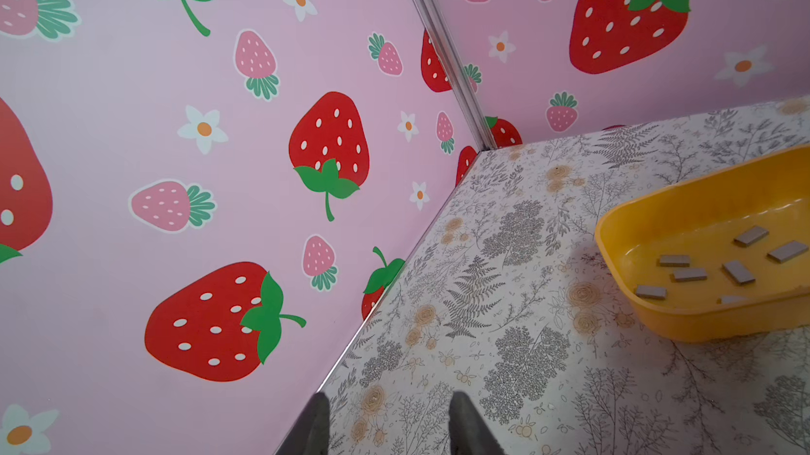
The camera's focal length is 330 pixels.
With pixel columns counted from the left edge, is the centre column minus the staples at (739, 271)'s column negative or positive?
Negative
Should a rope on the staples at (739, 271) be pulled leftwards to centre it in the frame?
Yes
